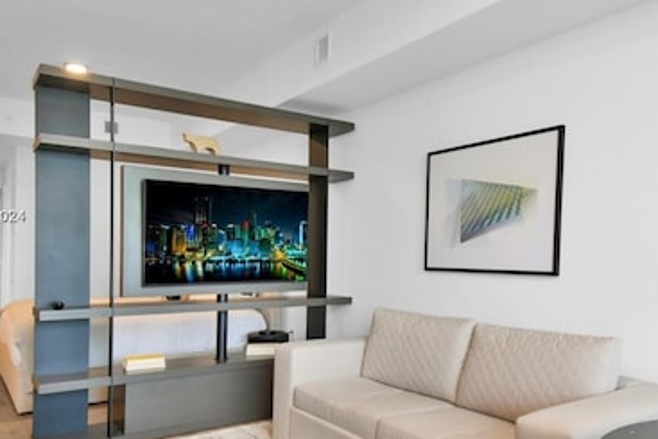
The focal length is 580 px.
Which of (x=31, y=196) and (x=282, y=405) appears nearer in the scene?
(x=282, y=405)

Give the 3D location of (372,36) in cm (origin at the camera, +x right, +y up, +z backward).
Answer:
(26, 107, -338)

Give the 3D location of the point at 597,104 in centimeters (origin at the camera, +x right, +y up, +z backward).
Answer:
(131, 56, -273)

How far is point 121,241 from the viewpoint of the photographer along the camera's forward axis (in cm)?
362

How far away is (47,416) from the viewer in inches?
139

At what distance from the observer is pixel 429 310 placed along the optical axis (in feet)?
12.2

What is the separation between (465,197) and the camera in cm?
344

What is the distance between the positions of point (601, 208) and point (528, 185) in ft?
1.46

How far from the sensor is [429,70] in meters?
3.52

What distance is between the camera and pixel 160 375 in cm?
370

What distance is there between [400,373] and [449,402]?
38 cm

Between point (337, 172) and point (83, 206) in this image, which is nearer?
point (83, 206)

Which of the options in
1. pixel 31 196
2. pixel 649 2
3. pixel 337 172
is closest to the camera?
pixel 649 2

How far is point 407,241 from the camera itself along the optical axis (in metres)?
3.95

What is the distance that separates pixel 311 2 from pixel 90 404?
332 cm

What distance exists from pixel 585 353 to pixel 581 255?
550 millimetres

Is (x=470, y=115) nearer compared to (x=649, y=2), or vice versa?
(x=649, y=2)

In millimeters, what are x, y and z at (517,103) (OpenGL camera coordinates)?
(1052, 648, -3153)

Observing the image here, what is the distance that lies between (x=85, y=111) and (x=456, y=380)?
2.69 meters

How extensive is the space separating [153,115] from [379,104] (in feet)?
11.0

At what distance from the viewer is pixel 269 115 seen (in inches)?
164

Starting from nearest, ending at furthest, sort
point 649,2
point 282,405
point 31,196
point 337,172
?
1. point 649,2
2. point 282,405
3. point 337,172
4. point 31,196

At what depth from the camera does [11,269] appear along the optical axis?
7.20 metres
